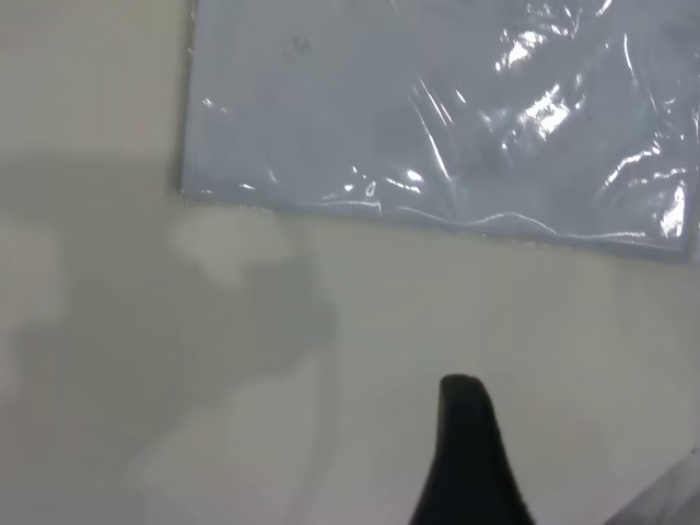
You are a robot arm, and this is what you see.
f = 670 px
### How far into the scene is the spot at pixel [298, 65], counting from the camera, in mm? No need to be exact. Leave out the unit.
348

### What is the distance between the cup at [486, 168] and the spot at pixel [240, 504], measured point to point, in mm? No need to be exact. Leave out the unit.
Not in this picture

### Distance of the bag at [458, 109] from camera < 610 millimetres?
Yes

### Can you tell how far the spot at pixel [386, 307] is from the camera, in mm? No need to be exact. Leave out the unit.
377

